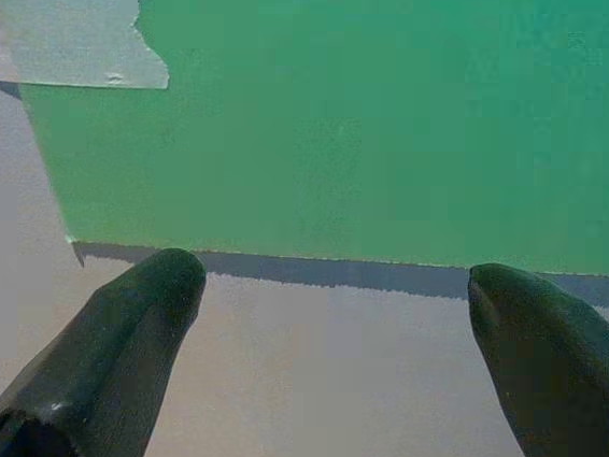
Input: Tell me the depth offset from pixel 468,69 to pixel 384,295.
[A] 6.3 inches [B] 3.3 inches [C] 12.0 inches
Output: B
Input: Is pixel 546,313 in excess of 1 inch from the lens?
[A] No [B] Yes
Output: B
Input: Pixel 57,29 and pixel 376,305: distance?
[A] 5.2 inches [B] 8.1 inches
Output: B
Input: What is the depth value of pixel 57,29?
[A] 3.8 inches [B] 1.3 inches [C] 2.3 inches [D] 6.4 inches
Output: D
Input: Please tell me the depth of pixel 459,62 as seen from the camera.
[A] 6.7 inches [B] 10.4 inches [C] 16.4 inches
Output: A
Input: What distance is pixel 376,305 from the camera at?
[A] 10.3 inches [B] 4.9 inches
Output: A
